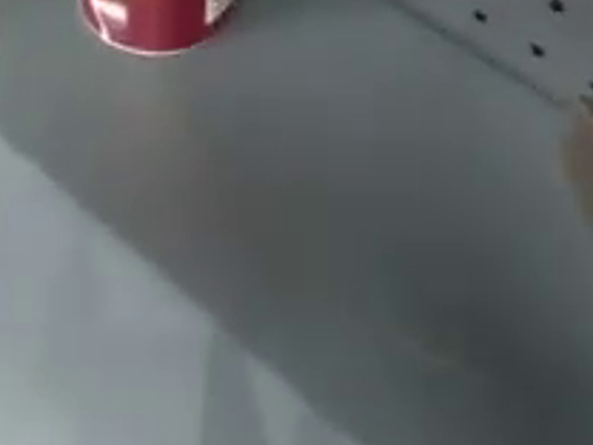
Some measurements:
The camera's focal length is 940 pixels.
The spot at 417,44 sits 15 inches from the camera.
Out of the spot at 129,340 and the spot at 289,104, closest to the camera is the spot at 129,340.
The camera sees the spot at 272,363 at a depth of 12 inches.
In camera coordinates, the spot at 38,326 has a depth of 12 inches.
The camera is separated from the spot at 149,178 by 13 inches.
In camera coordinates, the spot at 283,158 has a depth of 14 inches.
